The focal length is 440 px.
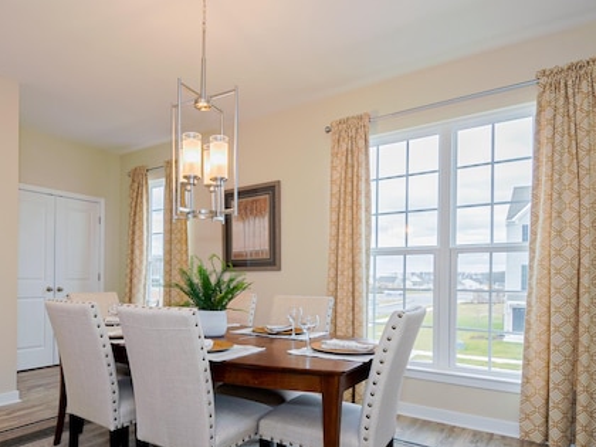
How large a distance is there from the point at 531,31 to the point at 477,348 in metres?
2.21

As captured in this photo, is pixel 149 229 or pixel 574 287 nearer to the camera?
pixel 574 287

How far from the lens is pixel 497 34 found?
3.27m

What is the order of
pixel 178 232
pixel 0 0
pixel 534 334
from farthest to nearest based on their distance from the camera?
pixel 178 232 > pixel 534 334 > pixel 0 0

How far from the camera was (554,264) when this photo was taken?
297 centimetres

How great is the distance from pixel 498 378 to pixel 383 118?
2176mm

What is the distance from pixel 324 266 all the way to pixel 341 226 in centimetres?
42

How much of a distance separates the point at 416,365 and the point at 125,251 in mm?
3901

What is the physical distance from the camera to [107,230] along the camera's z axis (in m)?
5.57

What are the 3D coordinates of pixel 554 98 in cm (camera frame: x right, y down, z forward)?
(163, -79, 314)

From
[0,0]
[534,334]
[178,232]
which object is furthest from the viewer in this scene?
[178,232]

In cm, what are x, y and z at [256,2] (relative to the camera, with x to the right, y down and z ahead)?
(-27, -132, 273)

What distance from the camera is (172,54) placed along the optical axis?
3.29 m

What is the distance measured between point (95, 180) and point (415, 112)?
398 centimetres

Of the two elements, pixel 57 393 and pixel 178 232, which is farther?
pixel 178 232

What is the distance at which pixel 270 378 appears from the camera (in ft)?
5.99

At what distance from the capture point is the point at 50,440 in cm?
260

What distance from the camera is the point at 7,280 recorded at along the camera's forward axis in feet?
11.3

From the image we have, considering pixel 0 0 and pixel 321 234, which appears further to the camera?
pixel 321 234

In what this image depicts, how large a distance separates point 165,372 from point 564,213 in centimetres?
261

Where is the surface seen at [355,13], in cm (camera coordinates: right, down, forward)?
(34, -130, 291)

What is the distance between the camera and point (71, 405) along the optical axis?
2187 millimetres

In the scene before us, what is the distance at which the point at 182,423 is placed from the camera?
1.72m
